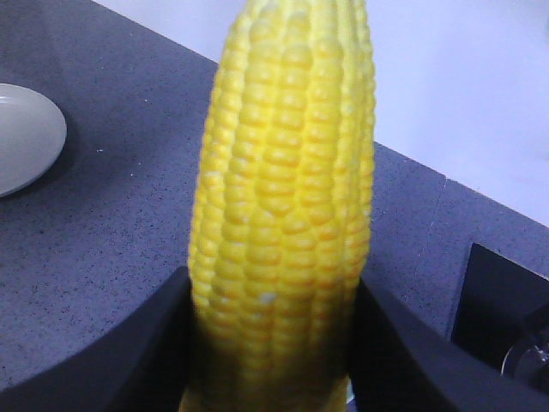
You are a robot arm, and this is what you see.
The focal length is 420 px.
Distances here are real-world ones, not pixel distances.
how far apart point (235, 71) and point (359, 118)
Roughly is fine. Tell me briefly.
Straight line: 30 millimetres.

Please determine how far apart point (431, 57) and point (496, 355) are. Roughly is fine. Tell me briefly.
About 363 millimetres apart.

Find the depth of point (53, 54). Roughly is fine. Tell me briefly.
Roughly 665 millimetres from the viewpoint.

